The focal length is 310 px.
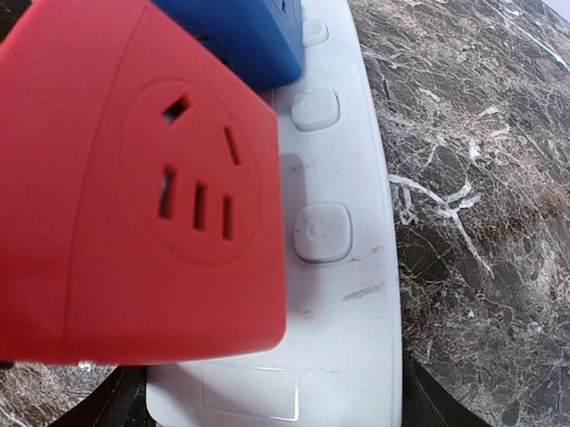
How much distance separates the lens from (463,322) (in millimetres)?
137

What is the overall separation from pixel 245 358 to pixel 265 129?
58 millimetres

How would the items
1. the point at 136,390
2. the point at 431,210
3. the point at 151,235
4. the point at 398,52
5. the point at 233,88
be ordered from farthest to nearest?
the point at 398,52 > the point at 431,210 > the point at 136,390 > the point at 233,88 > the point at 151,235

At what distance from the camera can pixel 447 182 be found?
0.158m

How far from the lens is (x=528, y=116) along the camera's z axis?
171mm

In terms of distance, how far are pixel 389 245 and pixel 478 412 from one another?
0.050 metres

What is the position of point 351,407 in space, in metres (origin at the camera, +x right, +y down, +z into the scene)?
(0.018, 0.046, 0.062)

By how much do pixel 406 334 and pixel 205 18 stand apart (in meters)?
0.158

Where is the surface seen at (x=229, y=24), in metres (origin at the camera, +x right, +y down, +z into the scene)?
(-0.013, -0.053, 0.074)

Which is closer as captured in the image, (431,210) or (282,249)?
(282,249)

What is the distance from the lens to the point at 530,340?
13.1cm

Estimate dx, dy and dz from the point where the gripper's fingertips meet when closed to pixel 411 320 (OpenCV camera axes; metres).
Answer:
(0.068, 0.002, 0.045)

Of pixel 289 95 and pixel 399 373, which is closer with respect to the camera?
pixel 399 373

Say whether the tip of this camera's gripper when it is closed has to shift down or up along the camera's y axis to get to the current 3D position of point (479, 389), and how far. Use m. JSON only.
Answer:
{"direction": "down", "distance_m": 0.047}

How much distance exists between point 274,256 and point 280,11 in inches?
3.09

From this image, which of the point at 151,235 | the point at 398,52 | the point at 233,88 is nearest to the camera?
the point at 151,235

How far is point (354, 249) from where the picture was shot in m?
0.073

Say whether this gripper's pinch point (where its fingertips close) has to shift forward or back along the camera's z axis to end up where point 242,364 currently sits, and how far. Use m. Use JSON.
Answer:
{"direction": "back", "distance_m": 0.019}

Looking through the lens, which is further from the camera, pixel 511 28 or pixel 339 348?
pixel 511 28

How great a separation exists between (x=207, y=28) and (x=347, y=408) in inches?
4.23

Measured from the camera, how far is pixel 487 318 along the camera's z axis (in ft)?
0.448

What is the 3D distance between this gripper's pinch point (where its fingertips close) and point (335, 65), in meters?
0.105

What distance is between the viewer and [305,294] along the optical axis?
0.243 feet

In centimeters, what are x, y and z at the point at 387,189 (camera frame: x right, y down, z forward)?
(3.0, -0.6, 7.8)

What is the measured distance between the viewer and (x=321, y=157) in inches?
3.35

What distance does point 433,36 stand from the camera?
190 millimetres

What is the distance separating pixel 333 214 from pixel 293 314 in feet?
0.090
